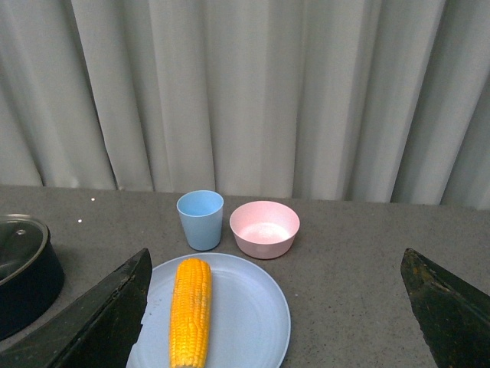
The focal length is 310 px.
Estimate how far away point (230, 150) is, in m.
0.634
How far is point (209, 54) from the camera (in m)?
0.546
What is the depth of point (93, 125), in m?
0.621
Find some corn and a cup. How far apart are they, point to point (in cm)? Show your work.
Corn: pixel (191, 299), depth ≈ 38.1 cm
Cup: pixel (200, 207), depth ≈ 54.6 cm
Difference across the image ≈ 10.6 cm
Depth difference = 54.6 − 38.1 = 16.5 cm
Distance = √(difference across the image² + depth difference²) = √(10.6² + 16.5²) = 19.6 cm
